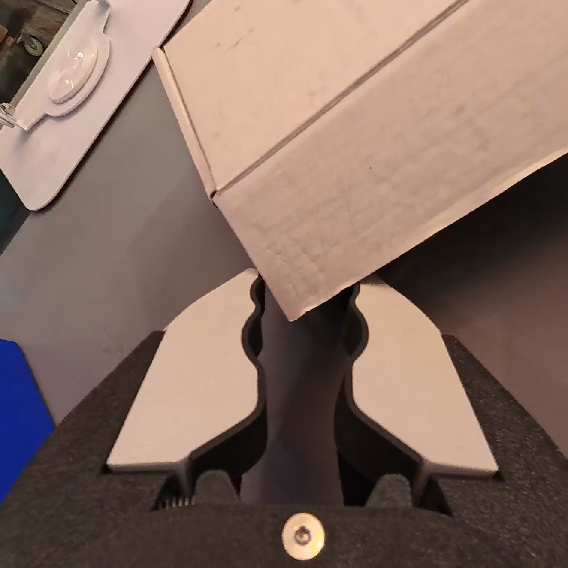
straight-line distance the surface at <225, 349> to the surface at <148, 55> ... 0.29 metres
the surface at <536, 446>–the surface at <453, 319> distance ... 0.07 metres
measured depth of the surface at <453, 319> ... 0.13 metres
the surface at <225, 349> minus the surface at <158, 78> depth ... -0.18 metres
